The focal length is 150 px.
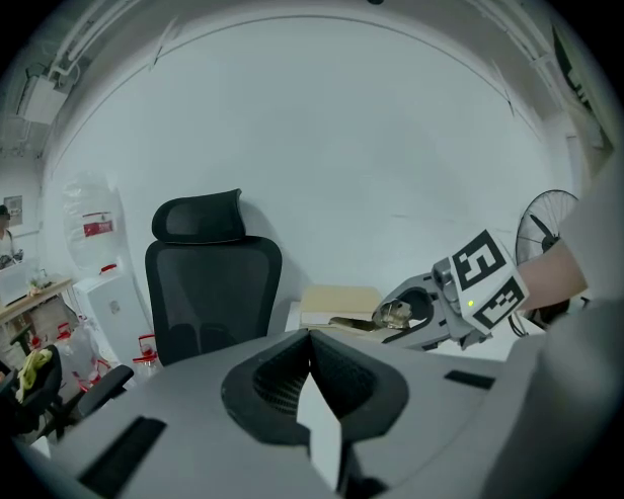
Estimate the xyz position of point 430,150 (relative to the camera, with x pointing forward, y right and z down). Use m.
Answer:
(0.464, 0.472, -0.398)

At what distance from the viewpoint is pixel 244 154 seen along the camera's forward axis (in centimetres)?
46.0

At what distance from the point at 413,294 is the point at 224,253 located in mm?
478

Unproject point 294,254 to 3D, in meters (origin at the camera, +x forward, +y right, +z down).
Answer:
(0.548, -0.064, 0.018)

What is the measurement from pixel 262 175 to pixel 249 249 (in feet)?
0.855

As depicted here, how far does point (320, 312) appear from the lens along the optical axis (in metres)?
0.350

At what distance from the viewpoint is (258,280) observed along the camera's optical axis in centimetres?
41.8

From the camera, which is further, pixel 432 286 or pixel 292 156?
pixel 292 156

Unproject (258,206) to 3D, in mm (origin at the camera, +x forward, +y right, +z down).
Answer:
(504, -184, -149)

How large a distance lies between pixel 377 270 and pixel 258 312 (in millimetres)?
450

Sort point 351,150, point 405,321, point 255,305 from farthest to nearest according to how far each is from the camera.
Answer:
1. point 351,150
2. point 255,305
3. point 405,321

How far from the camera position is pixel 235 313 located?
0.413 m

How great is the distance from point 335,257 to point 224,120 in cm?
66.9

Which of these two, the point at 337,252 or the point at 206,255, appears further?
the point at 337,252

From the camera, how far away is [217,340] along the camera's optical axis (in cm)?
40.7

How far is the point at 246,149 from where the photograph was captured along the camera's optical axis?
0.456m

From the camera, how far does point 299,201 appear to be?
0.505 meters

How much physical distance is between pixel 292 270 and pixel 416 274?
52.1 cm

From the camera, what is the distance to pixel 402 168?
483 millimetres

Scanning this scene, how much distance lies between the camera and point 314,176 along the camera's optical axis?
48.7 centimetres

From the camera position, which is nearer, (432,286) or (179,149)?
(432,286)

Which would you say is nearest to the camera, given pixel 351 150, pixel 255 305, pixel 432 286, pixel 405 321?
pixel 432 286

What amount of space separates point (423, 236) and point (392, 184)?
0.246m
